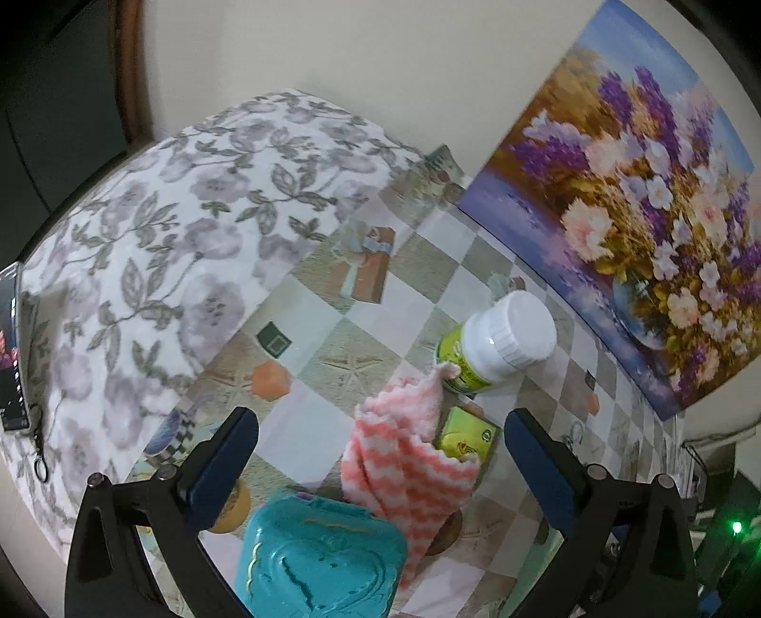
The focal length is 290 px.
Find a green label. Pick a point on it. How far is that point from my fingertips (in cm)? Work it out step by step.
Where the fingertips would meet: at (378, 402), depth ≈ 13.1 cm
Green label: at (469, 382), depth ≈ 21.6 cm
Forward = object depth − fingertip depth = 21.6 − 13.1 = 8.5 cm
Right of the fingertips ≈ 7.0 cm
Down from the fingertips ≈ 0.9 cm
Straight-line distance = √(forward² + right² + down²) = √(8.5² + 7.0² + 0.9²) = 11.0 cm
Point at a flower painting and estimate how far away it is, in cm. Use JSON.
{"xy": [600, 153], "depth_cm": 21.3}
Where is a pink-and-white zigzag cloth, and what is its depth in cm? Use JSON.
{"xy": [395, 473], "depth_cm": 17.1}
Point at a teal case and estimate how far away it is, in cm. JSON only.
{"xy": [315, 556], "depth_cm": 10.2}
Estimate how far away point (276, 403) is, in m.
0.206
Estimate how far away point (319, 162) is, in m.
0.318
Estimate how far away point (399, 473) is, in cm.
17.2
